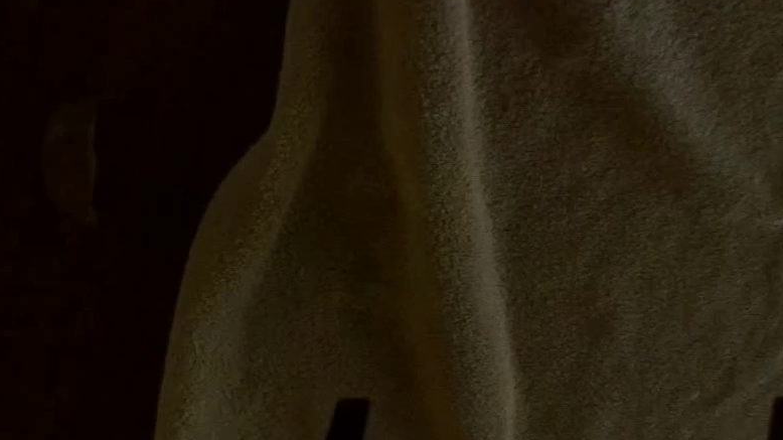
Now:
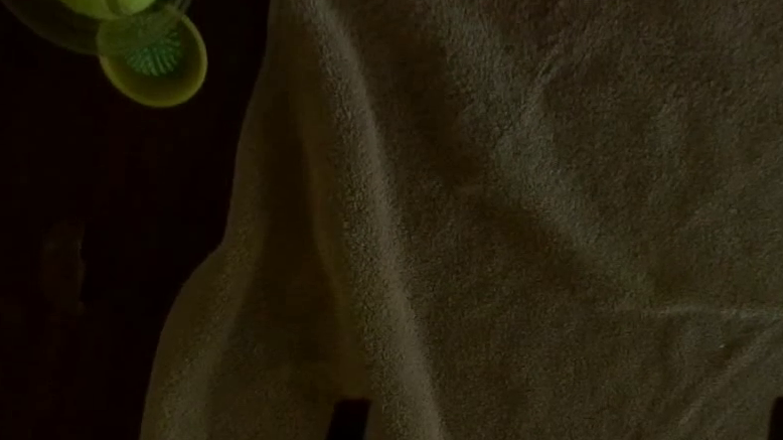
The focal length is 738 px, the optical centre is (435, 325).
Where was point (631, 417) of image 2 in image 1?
[726, 350]
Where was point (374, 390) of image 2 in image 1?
[446, 315]
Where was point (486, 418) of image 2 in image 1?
[565, 352]
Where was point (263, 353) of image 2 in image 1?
[312, 274]
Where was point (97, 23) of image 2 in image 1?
out of view
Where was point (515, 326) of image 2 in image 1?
[608, 240]
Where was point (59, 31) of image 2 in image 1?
out of view
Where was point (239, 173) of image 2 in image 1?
[291, 38]
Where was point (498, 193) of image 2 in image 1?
[607, 67]
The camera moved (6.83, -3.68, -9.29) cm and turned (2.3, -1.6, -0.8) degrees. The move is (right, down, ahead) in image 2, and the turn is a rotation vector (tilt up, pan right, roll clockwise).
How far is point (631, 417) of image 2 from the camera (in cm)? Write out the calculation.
Match in image 1: (726, 350)
Lens distortion: small
Without the rotation = (726, 350) rotated by (-2.3, 1.6, 0.8) degrees = (750, 384)
Shift in x = 750 - 631 = 119 px
Pixels from centre = 750 - 435 = 315 px
Depth = (focal length * move right - pixels from centre * move ahead) / shift = (738 * 6.83 - 315 * (-9.29)) / 119 = (5040.54 - (-2926.35)) / 119 = 7966.89 / 119 = 66.9 cm
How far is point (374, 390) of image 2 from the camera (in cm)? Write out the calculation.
Match in image 1: (446, 315)
Lens distortion: small
Without the rotation = (446, 315) rotated by (-2.3, 1.6, 0.8) degrees = (467, 345)
Shift in x = 467 - 374 = 93 px
Pixels from centre = 467 - 435 = 32 px
Depth = (focal length * move right - pixels from centre * move ahead) / shift = (738 * 6.83 - 32 * (-9.29)) / 93 = (5040.54 - (-297.28)) / 93 = 5337.82 / 93 = 57.4 cm
